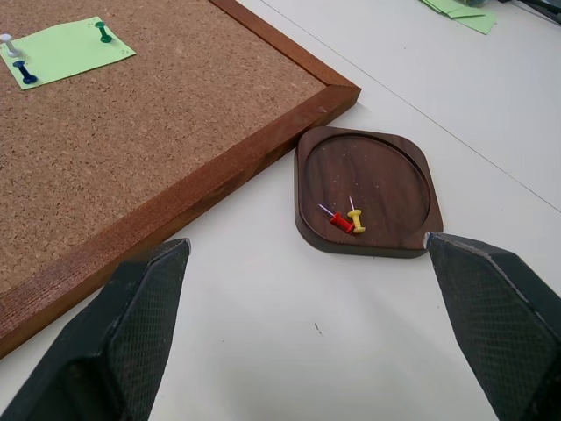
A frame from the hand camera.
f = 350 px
the spot at (394, 74) / the green-headed pushpin @ (103, 32) distance = 23.3 cm
camera-to-green-headed pushpin @ (103, 32) distance = 23.8 cm
the spot at (458, 162) observed depth = 25.5 cm
the spot at (16, 321)/the spot at (276, 249) farther from lens = the spot at (276, 249)
measured distance the spot at (16, 321) to the spot at (493, 353) = 16.9 cm
Euclidean distance the spot at (458, 162) to the spot at (110, 44) = 26.7 cm
depth separation the spot at (110, 44) to the spot at (394, 74) = 5.8 cm
est. distance the spot at (276, 249) to the spot at (280, 146) = 6.9 cm
